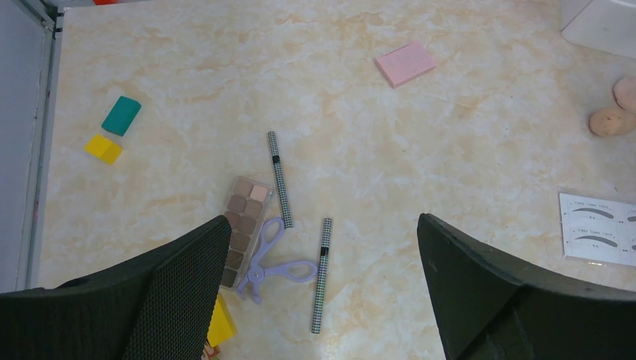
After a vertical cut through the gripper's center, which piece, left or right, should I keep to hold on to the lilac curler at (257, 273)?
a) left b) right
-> a
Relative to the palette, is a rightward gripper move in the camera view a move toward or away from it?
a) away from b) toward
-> a
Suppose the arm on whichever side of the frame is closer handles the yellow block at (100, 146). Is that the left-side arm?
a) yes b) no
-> a
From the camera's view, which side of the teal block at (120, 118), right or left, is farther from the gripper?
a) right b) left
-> b
